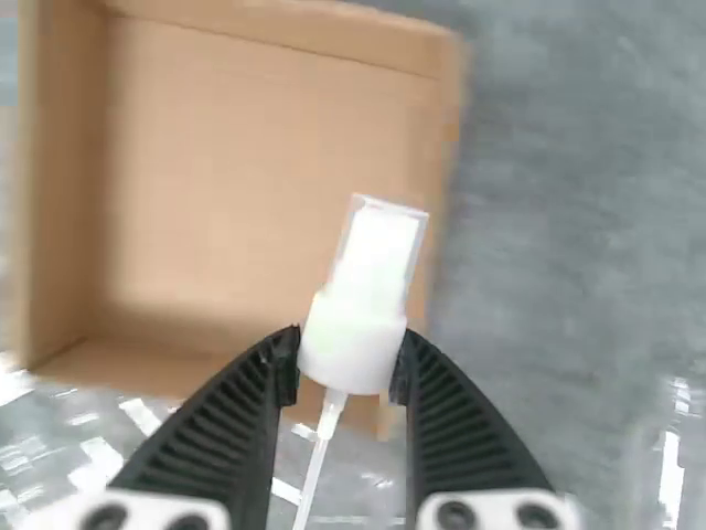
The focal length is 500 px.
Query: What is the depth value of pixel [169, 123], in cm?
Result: 23.8 cm.
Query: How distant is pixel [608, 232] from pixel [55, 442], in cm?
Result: 29.5 cm.
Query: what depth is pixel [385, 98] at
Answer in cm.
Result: 23.4 cm.
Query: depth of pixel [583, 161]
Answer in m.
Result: 0.233 m.
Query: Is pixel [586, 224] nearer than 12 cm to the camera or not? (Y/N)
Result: N.
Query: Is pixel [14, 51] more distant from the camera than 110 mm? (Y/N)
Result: Y.
